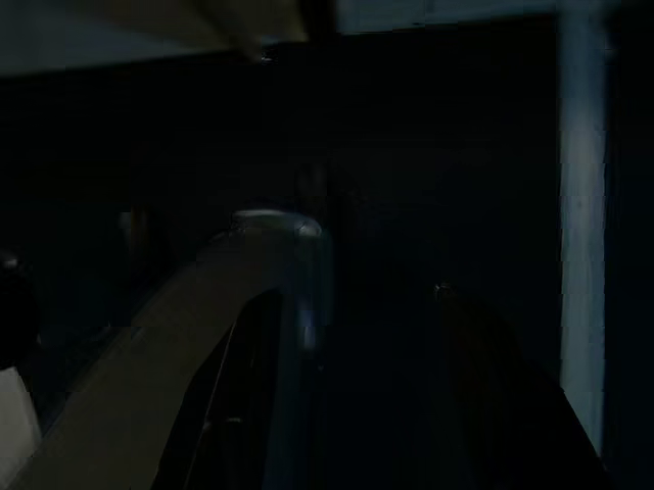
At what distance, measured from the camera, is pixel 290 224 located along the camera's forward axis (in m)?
0.217

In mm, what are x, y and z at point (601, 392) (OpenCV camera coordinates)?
(403, 223, 600)

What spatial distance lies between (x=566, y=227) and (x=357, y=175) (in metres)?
0.303

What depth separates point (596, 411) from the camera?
1.986 ft

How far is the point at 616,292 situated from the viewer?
0.581 meters

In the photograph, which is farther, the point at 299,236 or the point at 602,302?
the point at 602,302

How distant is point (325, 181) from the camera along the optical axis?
58.2cm

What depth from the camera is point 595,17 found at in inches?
21.21

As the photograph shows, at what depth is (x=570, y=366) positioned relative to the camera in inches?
23.57

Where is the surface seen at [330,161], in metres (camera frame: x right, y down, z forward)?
(0.006, -0.110, 0.581)

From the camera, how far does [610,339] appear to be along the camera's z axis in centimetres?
58.9

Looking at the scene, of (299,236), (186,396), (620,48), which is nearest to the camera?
(186,396)

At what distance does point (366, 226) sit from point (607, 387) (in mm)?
425

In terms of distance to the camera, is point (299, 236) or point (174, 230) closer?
point (299, 236)

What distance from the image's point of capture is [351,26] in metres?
0.554

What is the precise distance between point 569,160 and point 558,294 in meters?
0.189

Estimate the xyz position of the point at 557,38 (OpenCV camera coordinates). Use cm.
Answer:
(30.8, -26.9, 54.6)

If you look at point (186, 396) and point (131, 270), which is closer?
point (186, 396)

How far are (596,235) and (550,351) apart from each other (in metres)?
0.179

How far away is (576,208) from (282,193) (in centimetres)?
41.3

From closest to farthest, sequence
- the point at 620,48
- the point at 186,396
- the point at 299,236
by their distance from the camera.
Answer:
the point at 186,396 → the point at 299,236 → the point at 620,48

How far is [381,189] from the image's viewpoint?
0.581 metres

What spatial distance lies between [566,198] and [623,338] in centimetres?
21.9
